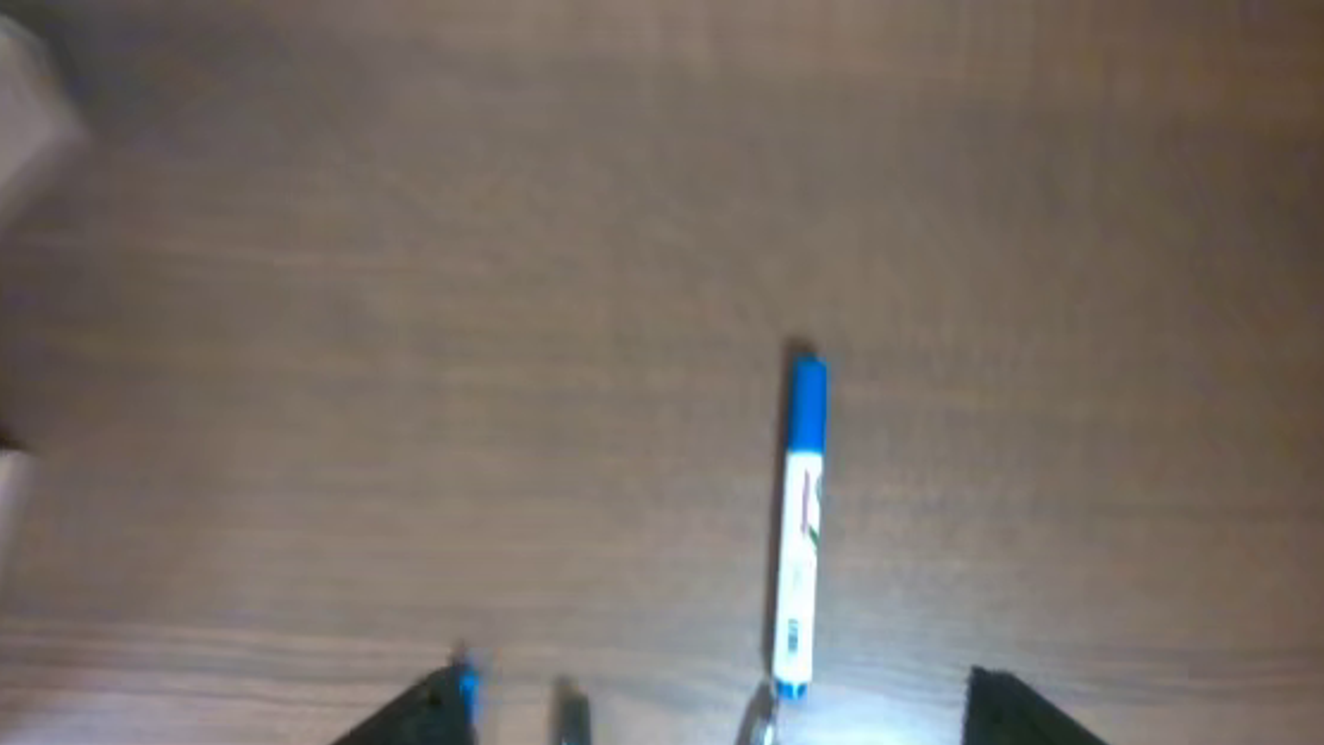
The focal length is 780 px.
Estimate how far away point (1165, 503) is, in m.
0.357
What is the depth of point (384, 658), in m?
0.309
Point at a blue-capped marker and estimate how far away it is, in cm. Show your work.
Position in the image: (808, 405)
Edges: (790, 699), (809, 356)
Apparent size = sqrt((809 - 790)^2 + (699 - 356)^2) = 344 px
True size ≈ 14.3 cm
Depth = focal length * true size / apparent size = 780 * 14.3 / 344 = 32.4 cm
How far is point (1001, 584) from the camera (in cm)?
34.5
